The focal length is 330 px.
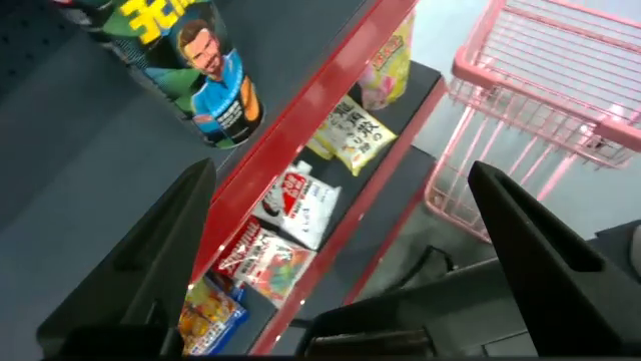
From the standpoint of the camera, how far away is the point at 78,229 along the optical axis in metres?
0.282

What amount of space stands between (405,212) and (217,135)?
2.964 ft

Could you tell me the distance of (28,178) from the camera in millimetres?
317

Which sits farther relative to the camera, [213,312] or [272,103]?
[213,312]

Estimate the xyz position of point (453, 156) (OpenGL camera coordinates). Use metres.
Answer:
(0.452, 0.104, -1.129)

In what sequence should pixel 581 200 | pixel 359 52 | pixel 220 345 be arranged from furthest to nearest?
pixel 581 200, pixel 220 345, pixel 359 52

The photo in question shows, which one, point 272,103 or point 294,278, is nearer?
point 272,103

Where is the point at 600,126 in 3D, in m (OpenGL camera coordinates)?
(0.396, 0.086, -0.467)

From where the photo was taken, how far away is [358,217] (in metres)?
0.710

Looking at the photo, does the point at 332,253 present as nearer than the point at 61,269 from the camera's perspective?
No

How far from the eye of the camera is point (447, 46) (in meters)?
1.401

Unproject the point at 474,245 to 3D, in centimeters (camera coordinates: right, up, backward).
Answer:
(50.2, -18.9, -108.1)

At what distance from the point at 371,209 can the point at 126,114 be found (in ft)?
2.821

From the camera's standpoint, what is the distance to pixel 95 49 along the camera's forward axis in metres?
0.376

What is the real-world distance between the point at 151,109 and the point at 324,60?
17.4 cm

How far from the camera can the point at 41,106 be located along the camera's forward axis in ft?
1.164

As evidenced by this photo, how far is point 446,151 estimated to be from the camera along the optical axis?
1.093m

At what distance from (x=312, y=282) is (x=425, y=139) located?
0.726m

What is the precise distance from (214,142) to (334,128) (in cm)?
49.4

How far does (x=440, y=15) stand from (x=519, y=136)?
2.311 ft

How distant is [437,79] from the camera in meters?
0.782

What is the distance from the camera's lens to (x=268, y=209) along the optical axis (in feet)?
2.196

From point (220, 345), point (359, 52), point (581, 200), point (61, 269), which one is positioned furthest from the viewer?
point (581, 200)
